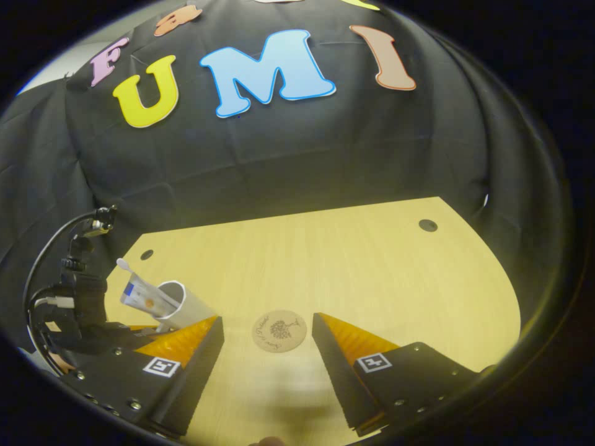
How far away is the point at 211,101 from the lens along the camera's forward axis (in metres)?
0.464

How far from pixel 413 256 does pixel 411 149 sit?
0.362 meters

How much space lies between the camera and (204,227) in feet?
1.989

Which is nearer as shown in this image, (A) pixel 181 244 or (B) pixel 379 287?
(B) pixel 379 287

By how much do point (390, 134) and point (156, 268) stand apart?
0.802 meters

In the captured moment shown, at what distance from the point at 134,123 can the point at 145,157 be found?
0.586 feet

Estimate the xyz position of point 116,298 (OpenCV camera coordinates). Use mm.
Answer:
(-481, 236, 334)

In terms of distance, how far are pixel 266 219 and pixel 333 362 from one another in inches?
20.92

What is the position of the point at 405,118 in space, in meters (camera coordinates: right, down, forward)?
(0.329, -0.340, 0.443)

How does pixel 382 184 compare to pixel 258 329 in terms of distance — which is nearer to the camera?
pixel 258 329

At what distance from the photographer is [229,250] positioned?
19.23 inches

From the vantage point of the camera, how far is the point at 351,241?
461mm

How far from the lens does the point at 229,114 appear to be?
49.0 cm

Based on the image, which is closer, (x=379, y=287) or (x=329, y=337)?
(x=329, y=337)

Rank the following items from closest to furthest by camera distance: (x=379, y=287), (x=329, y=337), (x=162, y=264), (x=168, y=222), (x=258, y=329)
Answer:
(x=329, y=337) < (x=258, y=329) < (x=379, y=287) < (x=162, y=264) < (x=168, y=222)

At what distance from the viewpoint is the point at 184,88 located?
16.88 inches

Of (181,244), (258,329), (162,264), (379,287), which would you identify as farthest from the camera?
(181,244)

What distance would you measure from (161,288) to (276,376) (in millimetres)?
249

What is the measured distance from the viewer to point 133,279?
175 millimetres

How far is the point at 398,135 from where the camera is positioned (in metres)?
0.477

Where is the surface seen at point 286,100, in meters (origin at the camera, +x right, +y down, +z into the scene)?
(-0.015, -0.383, 0.453)

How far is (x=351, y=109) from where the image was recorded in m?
0.451

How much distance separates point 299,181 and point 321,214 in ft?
0.432
